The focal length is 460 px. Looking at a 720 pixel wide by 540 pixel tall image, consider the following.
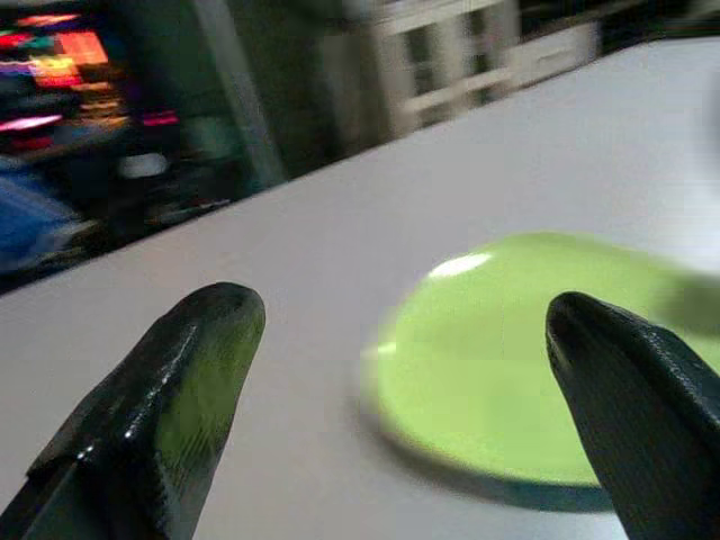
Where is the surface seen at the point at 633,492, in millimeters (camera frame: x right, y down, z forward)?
(43, 35, 72)

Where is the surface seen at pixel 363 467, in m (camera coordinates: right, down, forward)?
(0.000, 0.100, 0.230)

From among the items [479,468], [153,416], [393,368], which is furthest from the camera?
[393,368]

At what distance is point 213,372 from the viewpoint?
7.6cm

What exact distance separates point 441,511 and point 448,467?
0.071 feet

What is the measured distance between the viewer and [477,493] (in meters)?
0.20

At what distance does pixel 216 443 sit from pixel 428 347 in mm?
219

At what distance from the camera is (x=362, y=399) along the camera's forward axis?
0.885 feet

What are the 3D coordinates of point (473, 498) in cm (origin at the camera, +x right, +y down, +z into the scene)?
(4.8, 10.1, 20.2)

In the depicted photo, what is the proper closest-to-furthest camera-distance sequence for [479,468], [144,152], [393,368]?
[479,468] → [393,368] → [144,152]

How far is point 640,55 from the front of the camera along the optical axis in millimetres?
850

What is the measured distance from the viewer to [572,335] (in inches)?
3.49

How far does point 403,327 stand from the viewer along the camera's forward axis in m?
0.31

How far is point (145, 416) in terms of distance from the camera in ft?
0.19

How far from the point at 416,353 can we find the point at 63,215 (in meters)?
0.74

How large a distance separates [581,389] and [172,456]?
0.235 feet

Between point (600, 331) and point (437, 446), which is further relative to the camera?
point (437, 446)

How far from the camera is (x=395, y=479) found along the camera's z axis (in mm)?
220

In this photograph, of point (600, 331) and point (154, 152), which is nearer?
point (600, 331)

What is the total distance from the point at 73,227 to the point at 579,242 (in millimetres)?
795

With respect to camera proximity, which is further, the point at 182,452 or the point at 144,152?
the point at 144,152

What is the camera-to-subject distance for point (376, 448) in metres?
0.24

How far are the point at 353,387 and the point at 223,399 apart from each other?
0.675ft
